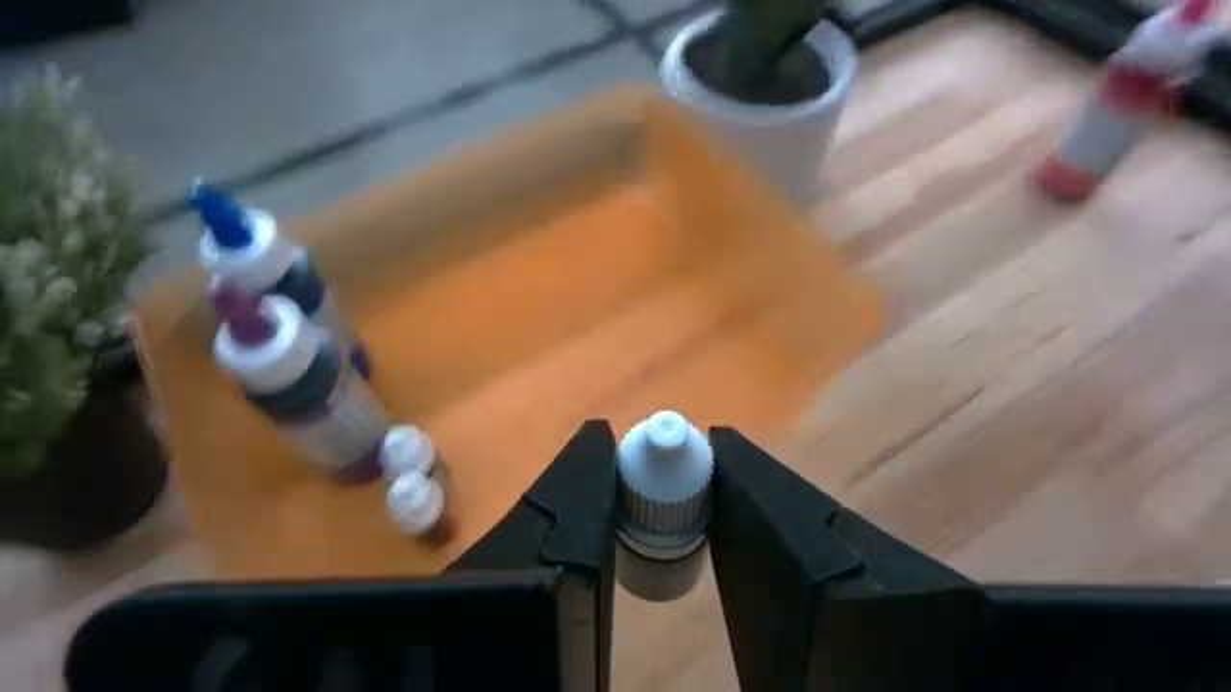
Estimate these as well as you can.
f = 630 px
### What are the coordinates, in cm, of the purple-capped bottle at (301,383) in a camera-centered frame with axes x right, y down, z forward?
(-11.1, 1.1, 21.6)

